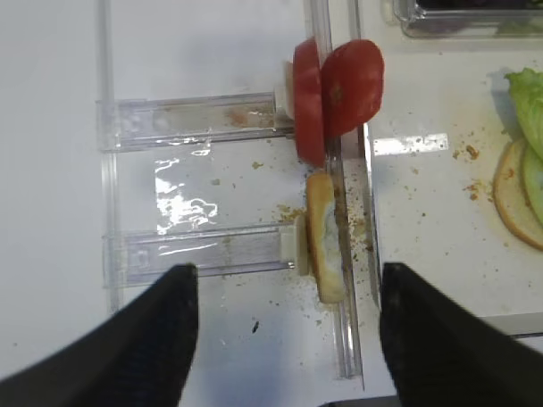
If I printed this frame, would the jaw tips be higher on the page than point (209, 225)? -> No.
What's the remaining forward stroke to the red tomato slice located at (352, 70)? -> Around 0.185 m to go.
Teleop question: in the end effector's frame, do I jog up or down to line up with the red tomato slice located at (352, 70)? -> Go up.
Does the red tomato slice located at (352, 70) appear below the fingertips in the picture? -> No.
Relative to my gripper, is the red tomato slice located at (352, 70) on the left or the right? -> Going by the photo, right.
